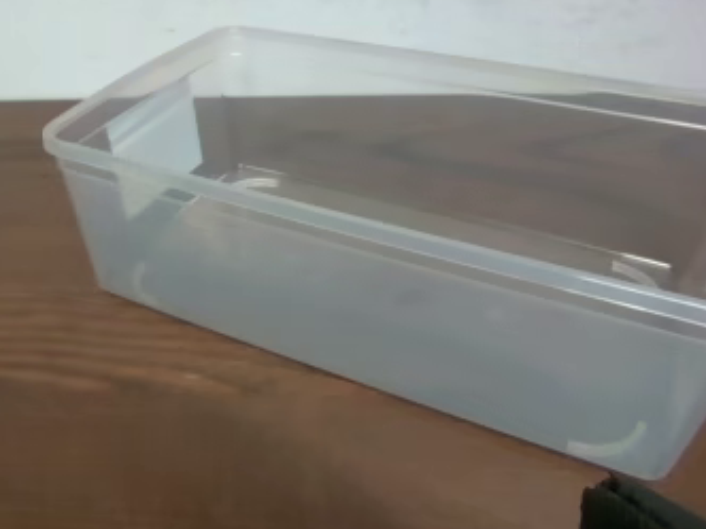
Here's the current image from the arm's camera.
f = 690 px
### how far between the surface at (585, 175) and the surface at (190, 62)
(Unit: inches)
Estimated: 9.3 inches.

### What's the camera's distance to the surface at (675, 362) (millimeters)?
About 250 millimeters.

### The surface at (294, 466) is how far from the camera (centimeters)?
Somewhere near 29.0 centimeters.

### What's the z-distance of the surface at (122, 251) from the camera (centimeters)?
Depth: 33.9 centimeters.

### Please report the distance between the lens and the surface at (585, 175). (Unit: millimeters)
The camera is 401 millimeters from the surface at (585, 175).

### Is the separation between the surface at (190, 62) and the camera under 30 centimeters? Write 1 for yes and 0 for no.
0

